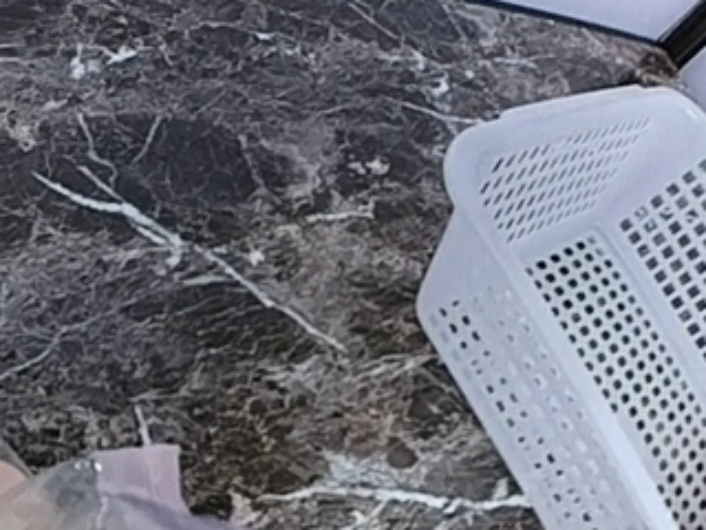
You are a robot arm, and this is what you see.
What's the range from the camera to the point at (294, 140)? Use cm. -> 42.0cm
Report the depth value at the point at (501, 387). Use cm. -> 33.0cm
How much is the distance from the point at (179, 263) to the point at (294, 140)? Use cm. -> 11.2cm
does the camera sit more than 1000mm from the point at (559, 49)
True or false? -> false
